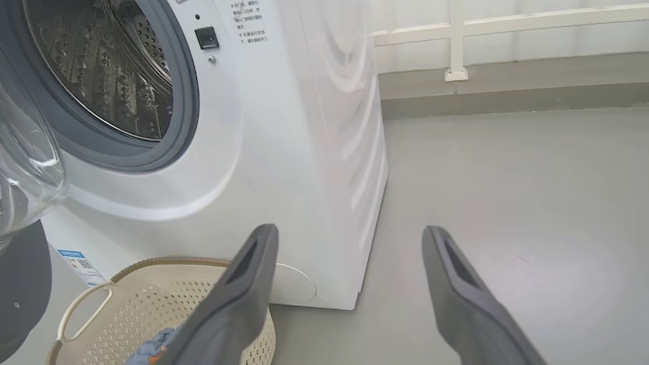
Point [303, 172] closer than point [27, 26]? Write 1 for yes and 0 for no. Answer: 1
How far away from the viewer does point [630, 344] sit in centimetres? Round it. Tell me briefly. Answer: Point [630, 344] sits about 48 cm away.
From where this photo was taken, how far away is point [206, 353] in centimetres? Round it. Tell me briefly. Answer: 7 cm.
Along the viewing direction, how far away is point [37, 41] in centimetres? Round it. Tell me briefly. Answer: Point [37, 41] sits about 58 cm away.
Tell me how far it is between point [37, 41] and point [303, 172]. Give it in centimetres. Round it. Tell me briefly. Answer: Estimated: 48 cm.
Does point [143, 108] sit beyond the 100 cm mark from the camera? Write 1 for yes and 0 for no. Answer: 0
